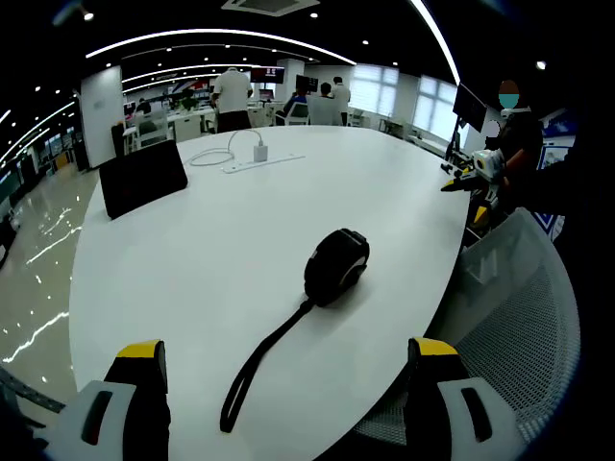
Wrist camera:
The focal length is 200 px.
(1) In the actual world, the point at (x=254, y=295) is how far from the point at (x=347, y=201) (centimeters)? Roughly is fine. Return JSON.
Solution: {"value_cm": 32}
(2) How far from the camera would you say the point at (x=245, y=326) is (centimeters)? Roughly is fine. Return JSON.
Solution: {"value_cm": 22}
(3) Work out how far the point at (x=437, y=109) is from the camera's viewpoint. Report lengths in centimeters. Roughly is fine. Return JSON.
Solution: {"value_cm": 315}
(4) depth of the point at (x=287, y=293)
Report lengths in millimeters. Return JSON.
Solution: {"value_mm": 265}
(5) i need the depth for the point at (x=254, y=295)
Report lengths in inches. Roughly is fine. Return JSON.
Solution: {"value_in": 10}
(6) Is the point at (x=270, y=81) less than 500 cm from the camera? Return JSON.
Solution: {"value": true}
